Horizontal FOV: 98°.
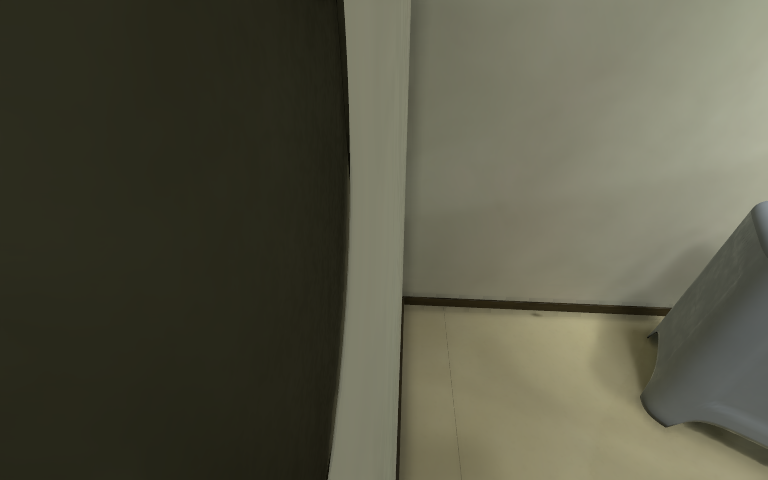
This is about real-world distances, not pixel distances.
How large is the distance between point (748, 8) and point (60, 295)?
3.748 feet

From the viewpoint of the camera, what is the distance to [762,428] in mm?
719

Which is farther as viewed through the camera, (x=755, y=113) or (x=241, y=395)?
(x=755, y=113)

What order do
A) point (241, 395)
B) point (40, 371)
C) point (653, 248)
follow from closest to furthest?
point (40, 371), point (241, 395), point (653, 248)

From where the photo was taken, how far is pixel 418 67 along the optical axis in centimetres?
77.6

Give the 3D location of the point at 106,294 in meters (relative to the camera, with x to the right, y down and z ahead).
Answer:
(-0.153, 0.030, 0.184)

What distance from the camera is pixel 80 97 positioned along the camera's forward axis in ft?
0.54

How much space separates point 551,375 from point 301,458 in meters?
0.75

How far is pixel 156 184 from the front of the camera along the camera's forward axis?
0.22m

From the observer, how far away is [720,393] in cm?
74.1

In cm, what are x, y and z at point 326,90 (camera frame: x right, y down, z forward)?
(-11.3, -29.4, 65.5)

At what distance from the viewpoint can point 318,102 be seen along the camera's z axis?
600mm

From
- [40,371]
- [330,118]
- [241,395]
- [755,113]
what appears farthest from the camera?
[755,113]

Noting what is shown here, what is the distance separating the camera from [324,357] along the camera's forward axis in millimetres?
712

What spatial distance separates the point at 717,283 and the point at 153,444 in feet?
3.58

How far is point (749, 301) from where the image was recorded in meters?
0.65

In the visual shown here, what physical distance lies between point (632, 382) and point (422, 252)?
2.307 feet

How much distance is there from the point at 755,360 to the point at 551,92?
2.304 ft

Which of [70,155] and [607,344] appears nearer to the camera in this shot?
[70,155]

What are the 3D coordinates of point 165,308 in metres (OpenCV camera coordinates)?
(-0.151, 0.047, 0.230)

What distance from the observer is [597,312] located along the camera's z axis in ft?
3.82

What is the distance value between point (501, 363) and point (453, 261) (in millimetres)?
340

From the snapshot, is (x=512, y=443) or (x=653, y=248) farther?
(x=653, y=248)
